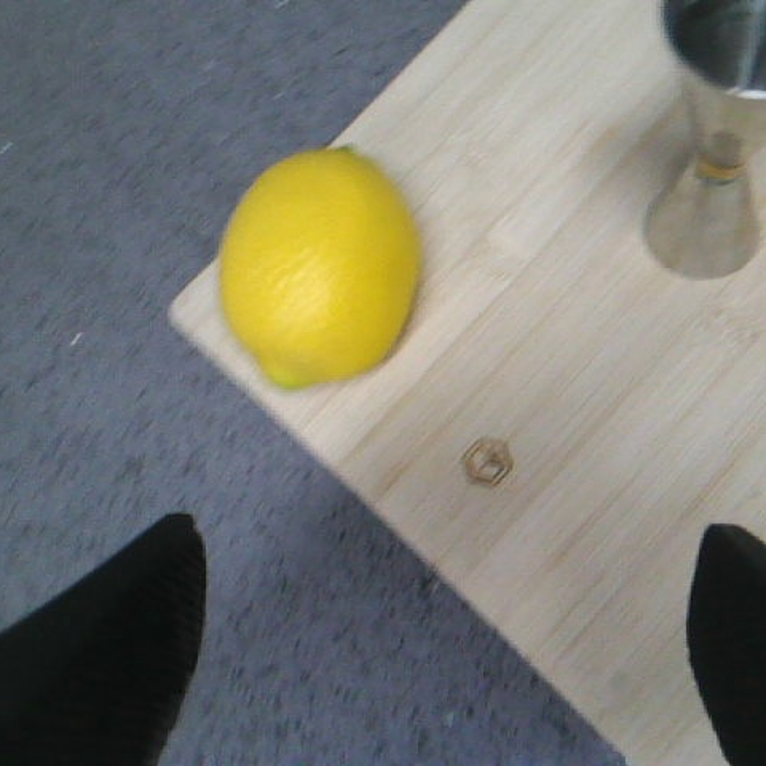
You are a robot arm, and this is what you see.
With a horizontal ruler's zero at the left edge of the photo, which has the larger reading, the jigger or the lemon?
the jigger
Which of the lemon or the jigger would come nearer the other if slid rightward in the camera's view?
the lemon
